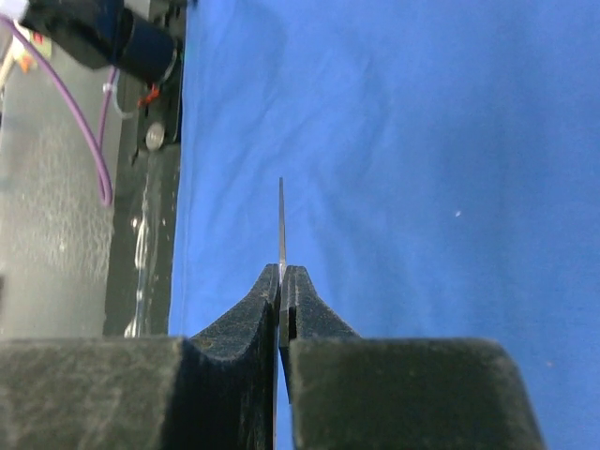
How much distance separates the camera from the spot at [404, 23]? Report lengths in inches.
approx. 11 in
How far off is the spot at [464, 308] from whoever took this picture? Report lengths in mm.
approx. 225 mm
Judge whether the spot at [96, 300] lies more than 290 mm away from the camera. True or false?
true
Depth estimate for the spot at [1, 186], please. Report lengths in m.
approx. 0.64 m
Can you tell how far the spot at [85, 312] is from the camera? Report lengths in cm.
approx. 46 cm
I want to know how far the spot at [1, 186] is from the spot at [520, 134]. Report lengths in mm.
approx. 781 mm
